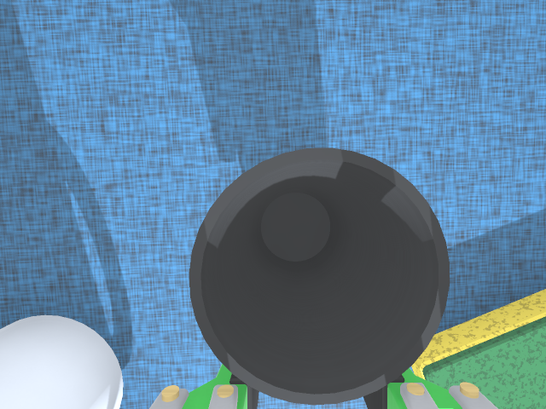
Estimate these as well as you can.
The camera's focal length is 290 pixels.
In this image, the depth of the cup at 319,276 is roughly 0.145 m.
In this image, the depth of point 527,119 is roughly 0.170 m.
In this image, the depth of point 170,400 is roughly 0.078 m.
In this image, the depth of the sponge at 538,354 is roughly 0.150 m.
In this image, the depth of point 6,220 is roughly 0.178 m.
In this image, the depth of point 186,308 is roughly 0.180 m.
